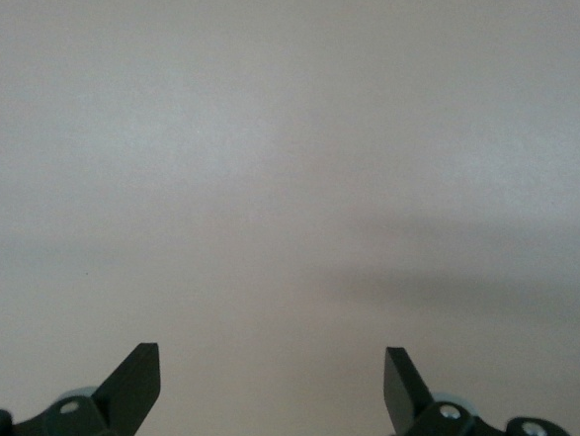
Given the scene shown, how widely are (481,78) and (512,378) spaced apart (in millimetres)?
432

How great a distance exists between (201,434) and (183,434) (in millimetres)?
28

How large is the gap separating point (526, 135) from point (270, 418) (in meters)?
0.552

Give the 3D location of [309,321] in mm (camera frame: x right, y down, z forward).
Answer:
(29, 152, 559)

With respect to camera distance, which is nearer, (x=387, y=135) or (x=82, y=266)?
(x=387, y=135)

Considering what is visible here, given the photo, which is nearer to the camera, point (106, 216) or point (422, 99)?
point (422, 99)

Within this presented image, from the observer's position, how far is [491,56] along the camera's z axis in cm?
51.2

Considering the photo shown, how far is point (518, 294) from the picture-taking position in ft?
1.769

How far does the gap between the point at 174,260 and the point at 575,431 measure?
2.110 feet

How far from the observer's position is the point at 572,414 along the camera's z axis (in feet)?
1.805

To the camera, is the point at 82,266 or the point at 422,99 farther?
the point at 82,266

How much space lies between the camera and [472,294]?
54.3 centimetres

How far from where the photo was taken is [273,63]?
528 millimetres

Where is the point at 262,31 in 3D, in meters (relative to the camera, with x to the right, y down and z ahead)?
(-0.038, -0.255, 0.525)

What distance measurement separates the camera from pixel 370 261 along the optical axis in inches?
21.51

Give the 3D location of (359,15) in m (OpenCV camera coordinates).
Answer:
(0.094, -0.273, 0.516)

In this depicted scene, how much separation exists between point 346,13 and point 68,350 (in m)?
0.637

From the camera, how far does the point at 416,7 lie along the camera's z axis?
1.678 feet

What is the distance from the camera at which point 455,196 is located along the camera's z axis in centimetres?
53.2

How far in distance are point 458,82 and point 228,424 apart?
600mm

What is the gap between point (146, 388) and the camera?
0.139 metres
